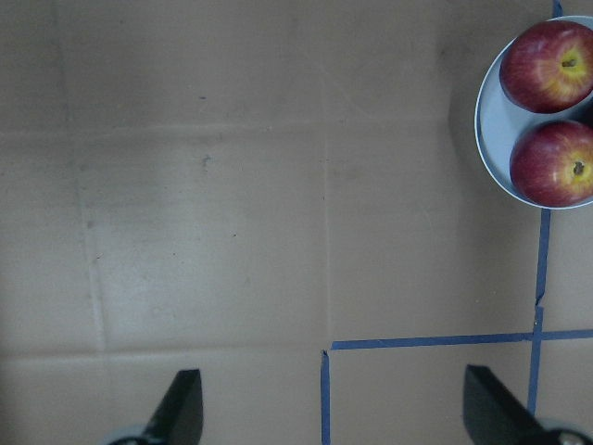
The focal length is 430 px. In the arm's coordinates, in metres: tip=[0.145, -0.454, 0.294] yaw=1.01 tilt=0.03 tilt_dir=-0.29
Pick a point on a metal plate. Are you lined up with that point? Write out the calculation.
Metal plate: pixel (491, 130)
Spot straight below the gripper: (308, 244)
Error right in the image: about 0.184 m
Error up in the image: about 0.115 m
Image right, in the arm's axes = (cos(yaw), sin(yaw)) = (cos(1.01), sin(1.01)) = (0.532, 0.847)
Image up, in the arm's axes = (-sin(yaw), cos(yaw)) = (-0.847, 0.532)
Move = error right * image right + error up * image up = 0.184 * (0.532, 0.847) + 0.115 * (-0.847, 0.532) = (0.000, 0.217) m
Target = tip + move = (0.145, -0.454) + (0.000, 0.217) = (0.145, -0.237) m
Distance to move = sqrt(0.000^2 + 0.217^2) = 0.217 m
Lined up (within 0.02 m)? 0.217 >= 0.02, so no
